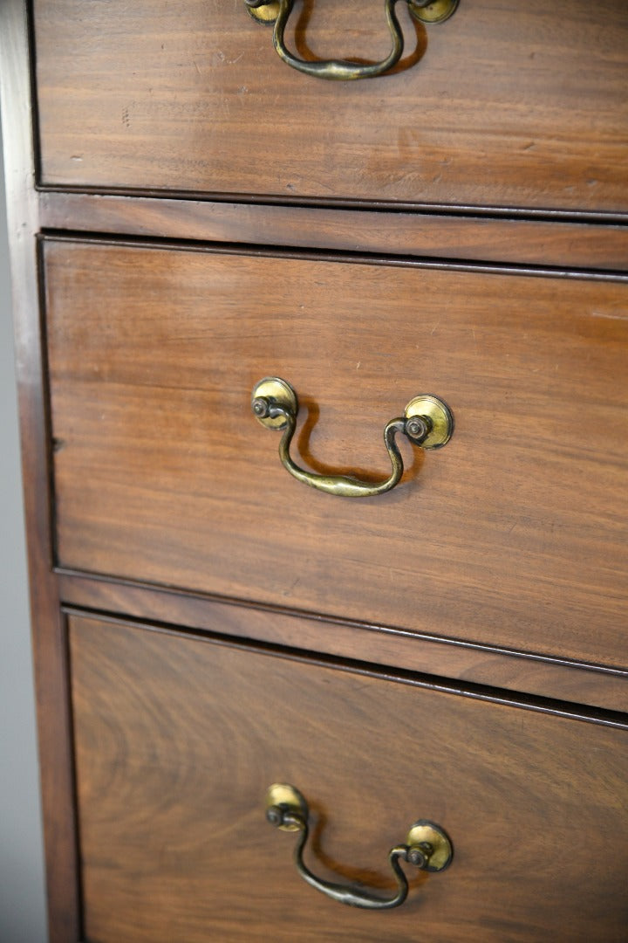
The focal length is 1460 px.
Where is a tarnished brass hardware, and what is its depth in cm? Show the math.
Location: (412, 423)
Endpoints: (255, 416), (443, 444)
Span in the image = √((443 − 255)² + (444 − 416)²) = 190 px
Actual span ≈ 10.8 cm
Distance = focal length × actual span / span in the image = 1460 × 10.8 / 190 = 83.0 cm
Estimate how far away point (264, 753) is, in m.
0.922
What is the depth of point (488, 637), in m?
0.846
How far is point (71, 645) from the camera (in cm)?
95.0
